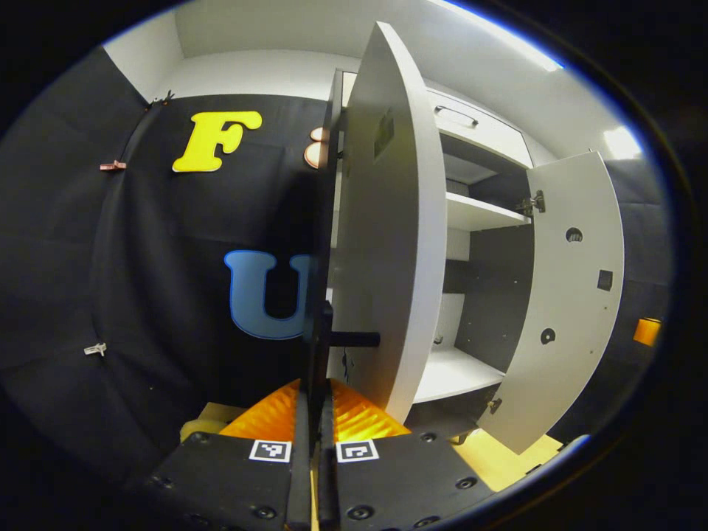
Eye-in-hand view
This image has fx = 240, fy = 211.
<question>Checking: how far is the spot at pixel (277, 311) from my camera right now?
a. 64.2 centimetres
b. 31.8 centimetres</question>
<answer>a. 64.2 centimetres</answer>
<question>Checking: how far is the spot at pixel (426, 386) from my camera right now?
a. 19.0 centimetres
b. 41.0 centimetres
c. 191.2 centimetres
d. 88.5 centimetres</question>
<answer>b. 41.0 centimetres</answer>
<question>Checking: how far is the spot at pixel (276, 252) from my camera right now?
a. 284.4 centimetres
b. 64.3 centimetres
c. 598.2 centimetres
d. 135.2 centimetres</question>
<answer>b. 64.3 centimetres</answer>
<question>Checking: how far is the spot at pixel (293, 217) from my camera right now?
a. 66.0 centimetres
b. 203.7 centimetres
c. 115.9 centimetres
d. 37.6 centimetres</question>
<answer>a. 66.0 centimetres</answer>
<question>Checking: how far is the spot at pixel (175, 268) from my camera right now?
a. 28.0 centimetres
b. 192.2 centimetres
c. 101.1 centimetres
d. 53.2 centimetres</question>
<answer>d. 53.2 centimetres</answer>
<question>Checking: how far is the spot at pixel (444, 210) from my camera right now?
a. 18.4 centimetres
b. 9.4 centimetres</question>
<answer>b. 9.4 centimetres</answer>
